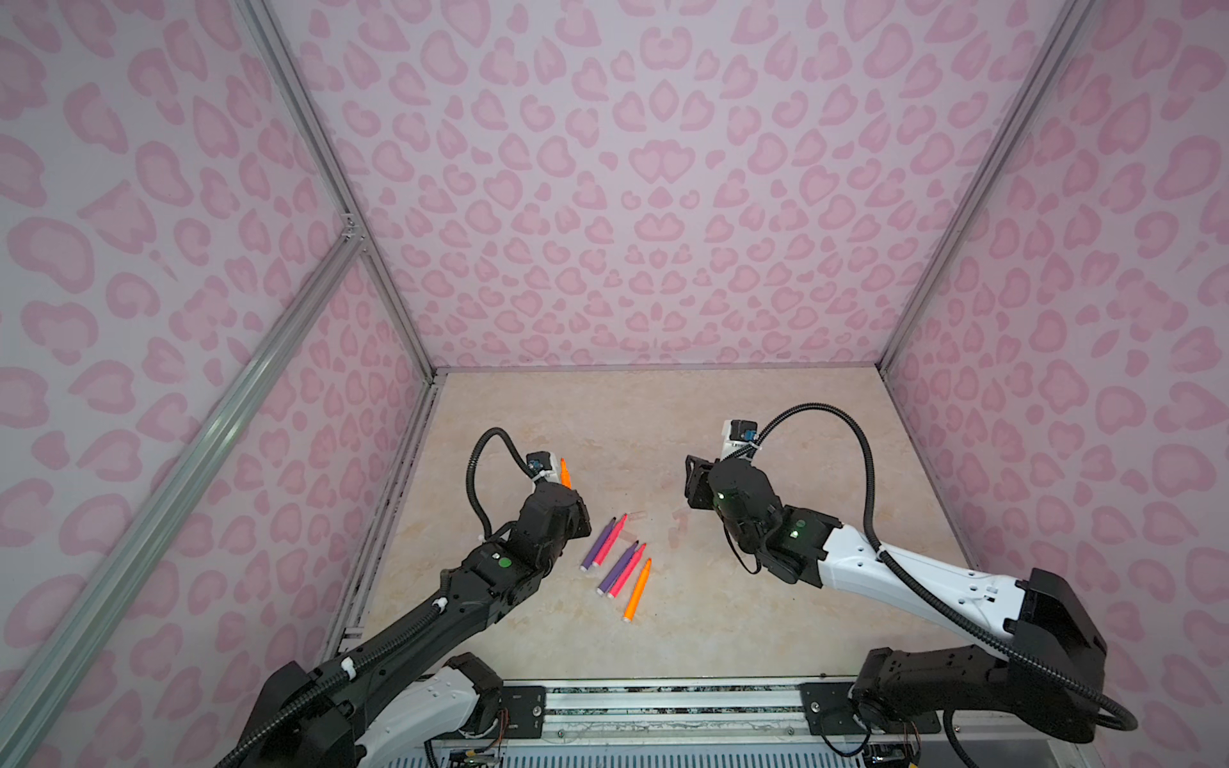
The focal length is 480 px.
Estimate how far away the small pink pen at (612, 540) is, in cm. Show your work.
True span ≈ 11.6 cm
Edges: (595, 564), (628, 515)
Span in the image = √((628 − 595)² + (564 − 515)²) = 59 px
Distance = focal length × true span / span in the image = 480 × 11.6 / 59 = 94.4 cm
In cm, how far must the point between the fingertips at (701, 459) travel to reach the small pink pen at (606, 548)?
27.2
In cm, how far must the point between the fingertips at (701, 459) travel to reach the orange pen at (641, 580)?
26.1
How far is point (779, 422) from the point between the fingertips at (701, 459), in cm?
17.7
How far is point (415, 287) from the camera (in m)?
1.079
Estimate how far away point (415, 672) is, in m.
0.486
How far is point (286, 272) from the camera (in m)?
0.787
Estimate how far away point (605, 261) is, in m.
1.039
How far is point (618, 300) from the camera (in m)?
1.118
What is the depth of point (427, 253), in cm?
101.8
